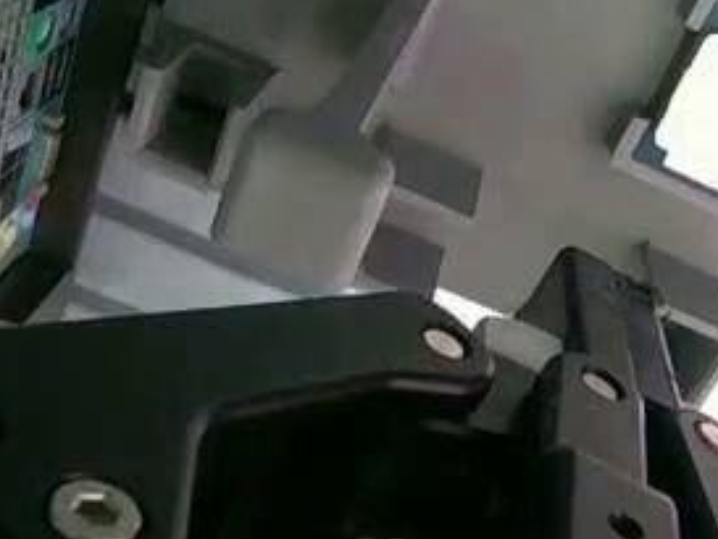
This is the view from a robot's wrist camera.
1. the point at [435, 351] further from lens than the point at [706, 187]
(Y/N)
N
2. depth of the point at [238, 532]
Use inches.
4.0 in
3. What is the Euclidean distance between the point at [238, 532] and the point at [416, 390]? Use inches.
0.9 in
